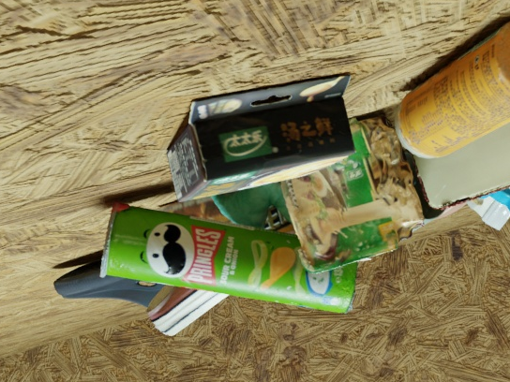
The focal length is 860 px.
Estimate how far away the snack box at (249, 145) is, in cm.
61.6
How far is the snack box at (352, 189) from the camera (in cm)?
77.6
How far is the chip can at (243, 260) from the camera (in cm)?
81.0
